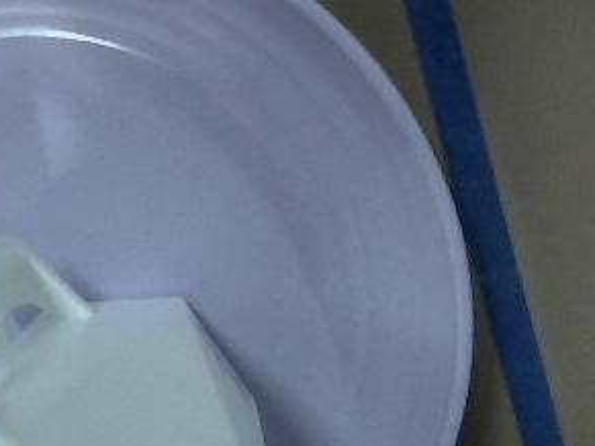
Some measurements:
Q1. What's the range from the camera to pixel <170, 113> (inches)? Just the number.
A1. 9.2

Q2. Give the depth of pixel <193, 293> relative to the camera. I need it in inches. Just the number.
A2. 9.7

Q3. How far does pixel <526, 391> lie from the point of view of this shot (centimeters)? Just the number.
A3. 26.4

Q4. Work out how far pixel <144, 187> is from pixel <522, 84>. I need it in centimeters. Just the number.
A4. 9.7

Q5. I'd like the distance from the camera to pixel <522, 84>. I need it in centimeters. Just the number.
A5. 24.2

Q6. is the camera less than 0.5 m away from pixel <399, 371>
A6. yes

